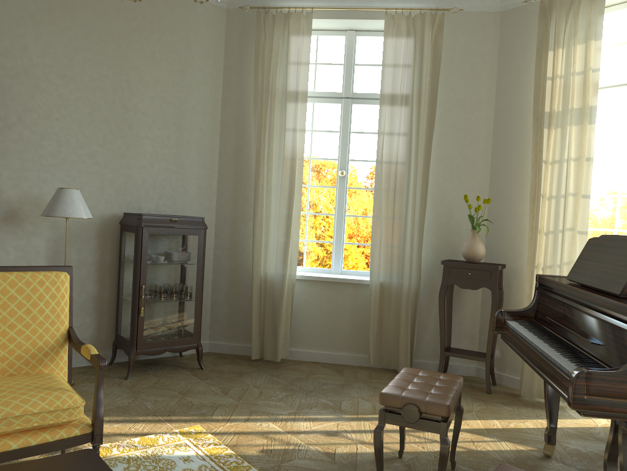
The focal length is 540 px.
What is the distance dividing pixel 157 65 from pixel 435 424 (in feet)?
13.3

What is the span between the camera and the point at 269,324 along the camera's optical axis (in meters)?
5.33

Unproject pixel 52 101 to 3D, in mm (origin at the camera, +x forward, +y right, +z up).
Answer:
(4563, -2189, 1124)

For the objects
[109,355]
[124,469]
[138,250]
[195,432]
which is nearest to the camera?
[124,469]

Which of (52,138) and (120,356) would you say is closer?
(52,138)

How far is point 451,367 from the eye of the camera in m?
5.27

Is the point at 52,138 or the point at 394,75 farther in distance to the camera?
the point at 394,75

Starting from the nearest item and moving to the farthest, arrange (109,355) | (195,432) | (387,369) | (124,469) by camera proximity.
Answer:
(124,469) < (195,432) < (109,355) < (387,369)

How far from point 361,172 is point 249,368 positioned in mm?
2275

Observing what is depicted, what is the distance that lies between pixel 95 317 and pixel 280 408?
6.48 feet

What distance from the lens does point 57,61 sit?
4565 millimetres

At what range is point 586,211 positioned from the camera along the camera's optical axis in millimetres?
4294

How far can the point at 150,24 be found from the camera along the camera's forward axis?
5.02m

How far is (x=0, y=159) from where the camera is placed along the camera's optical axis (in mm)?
4355

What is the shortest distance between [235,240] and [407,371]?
279cm

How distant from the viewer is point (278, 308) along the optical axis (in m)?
5.21

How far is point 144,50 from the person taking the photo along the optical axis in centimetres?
501

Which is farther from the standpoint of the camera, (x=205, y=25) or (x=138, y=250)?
(x=205, y=25)

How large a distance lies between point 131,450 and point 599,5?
4637 millimetres

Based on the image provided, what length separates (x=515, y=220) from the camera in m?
4.98

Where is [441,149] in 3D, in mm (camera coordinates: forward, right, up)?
(5254, 1241, 826)

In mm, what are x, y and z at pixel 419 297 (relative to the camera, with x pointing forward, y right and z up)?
(5314, 1040, -608)

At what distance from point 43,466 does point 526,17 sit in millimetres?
5035
